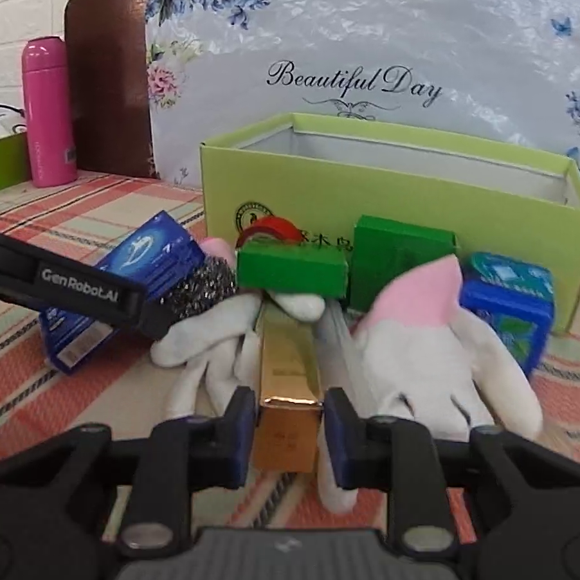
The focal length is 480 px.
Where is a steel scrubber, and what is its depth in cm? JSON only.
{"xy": [202, 284], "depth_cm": 27.1}
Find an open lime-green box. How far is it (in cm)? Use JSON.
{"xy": [389, 188], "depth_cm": 28.3}
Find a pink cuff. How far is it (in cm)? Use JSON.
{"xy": [420, 296], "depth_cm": 25.3}
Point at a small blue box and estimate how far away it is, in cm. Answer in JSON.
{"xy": [511, 303], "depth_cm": 22.6}
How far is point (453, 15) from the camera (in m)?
0.349
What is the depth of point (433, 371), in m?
0.215
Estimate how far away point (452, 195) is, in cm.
26.8
